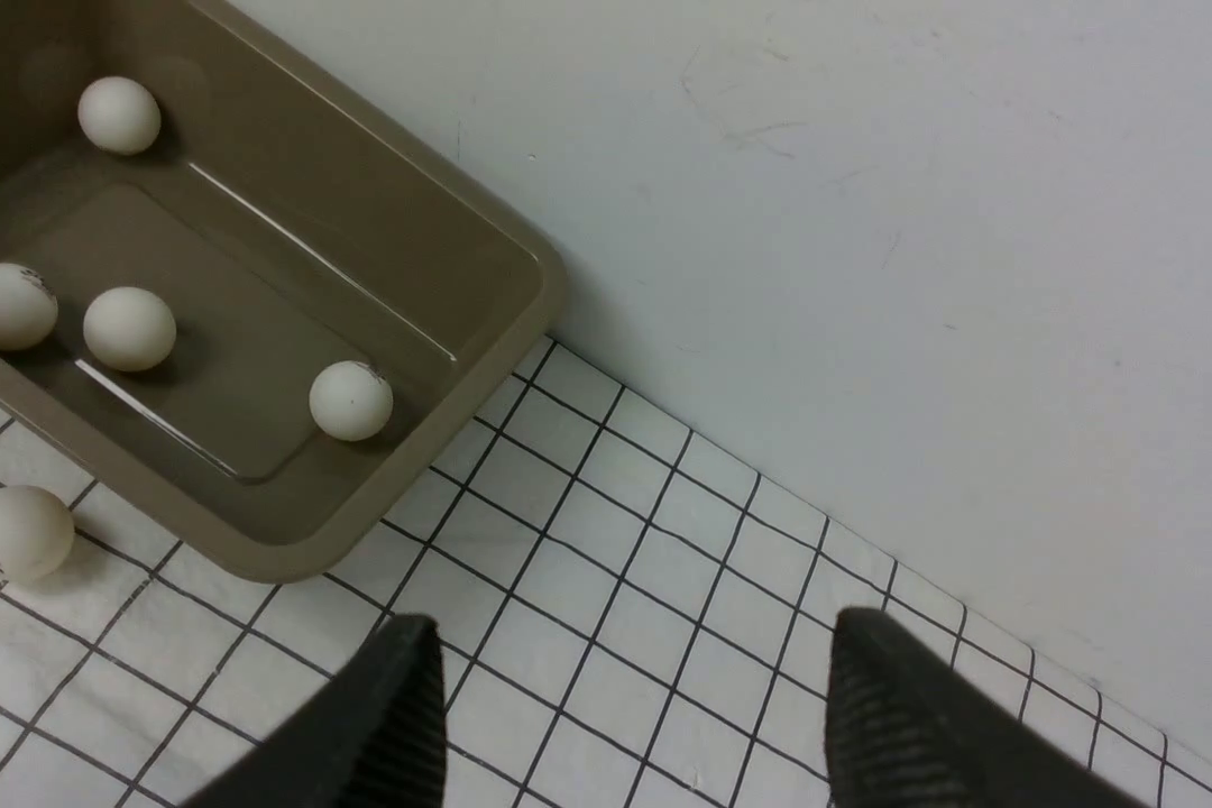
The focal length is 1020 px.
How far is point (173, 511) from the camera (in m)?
0.379
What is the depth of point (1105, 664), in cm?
58.4
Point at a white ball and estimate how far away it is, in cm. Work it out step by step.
Pixel: (127, 315)
Edges: (129, 287), (129, 372)
Span in pixels = 372 - 287 = 85 px
True span: about 4.0 cm
Distance = focal length * true span / span in pixels = 1020 * 4.0 / 85 = 48.0 cm
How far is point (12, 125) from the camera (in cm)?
51.0
